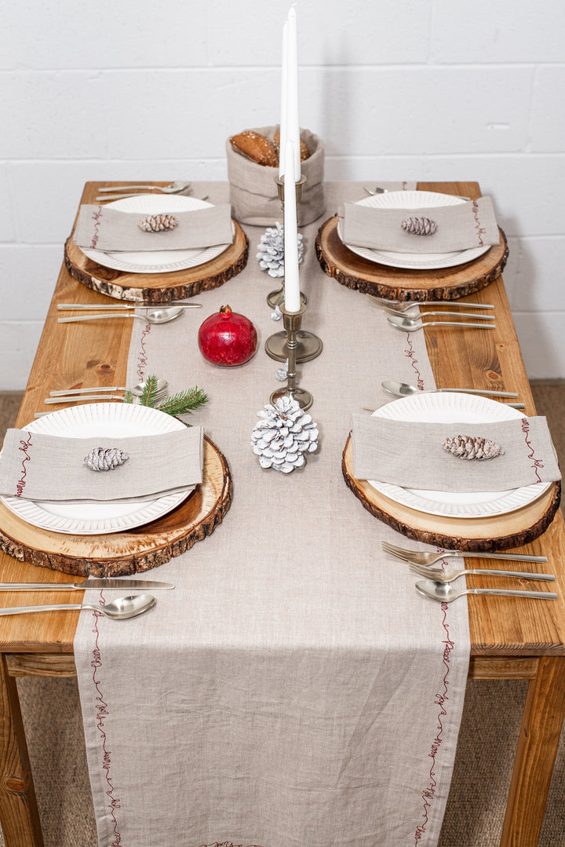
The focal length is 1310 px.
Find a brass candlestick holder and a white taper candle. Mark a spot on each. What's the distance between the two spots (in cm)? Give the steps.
Brass candlestick holder: at (277, 298), depth ≈ 223.7 cm
White taper candle: at (289, 235), depth ≈ 181.7 cm
Difference across the image ≈ 5.2 cm
Depth difference = 223.7 - 181.7 = 42.0 cm
Distance = √(difference across the image² + depth difference²) = √(5.2² + 42.0²) = 42.3 cm
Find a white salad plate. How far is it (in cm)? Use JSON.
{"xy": [453, 416], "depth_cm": 193.4}
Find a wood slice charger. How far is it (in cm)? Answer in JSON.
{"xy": [457, 527], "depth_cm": 176.9}
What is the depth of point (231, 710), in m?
1.76
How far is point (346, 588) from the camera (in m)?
1.73
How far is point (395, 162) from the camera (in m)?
3.01
